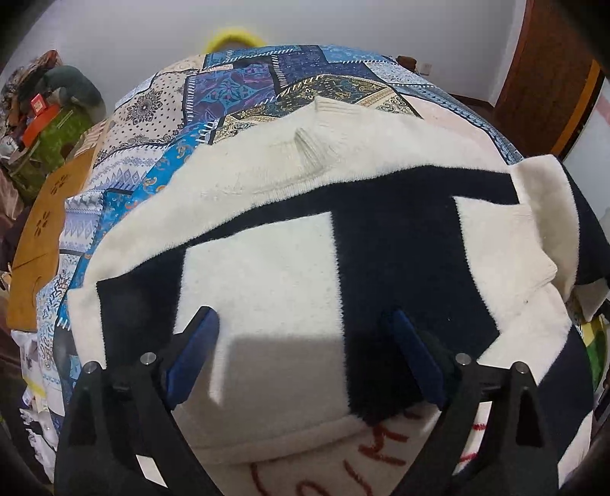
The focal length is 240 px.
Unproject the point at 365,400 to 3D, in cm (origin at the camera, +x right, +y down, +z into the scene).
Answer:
(2.7, 6.7, 8.5)

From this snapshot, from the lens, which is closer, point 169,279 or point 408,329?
point 408,329

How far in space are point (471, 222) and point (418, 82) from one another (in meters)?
0.409

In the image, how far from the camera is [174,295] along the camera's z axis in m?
0.128

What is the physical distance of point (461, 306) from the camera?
11.1cm

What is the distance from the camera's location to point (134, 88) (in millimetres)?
383

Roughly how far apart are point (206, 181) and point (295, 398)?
0.165 meters

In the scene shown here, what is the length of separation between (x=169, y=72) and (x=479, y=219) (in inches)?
27.11

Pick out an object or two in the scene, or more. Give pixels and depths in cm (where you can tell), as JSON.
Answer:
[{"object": "blue patchwork bedspread", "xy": [243, 88], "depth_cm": 37.5}, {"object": "brown board", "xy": [41, 229]}]

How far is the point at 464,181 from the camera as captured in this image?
0.152 meters

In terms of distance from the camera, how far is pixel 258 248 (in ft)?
0.439

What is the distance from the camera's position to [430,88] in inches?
13.26

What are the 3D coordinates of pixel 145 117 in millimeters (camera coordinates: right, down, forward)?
(-352, -286, 369)

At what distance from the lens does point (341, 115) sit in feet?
0.575

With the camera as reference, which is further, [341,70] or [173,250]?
[341,70]

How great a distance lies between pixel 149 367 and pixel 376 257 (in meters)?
0.121

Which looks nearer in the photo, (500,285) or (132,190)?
(500,285)

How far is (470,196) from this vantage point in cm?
14.8
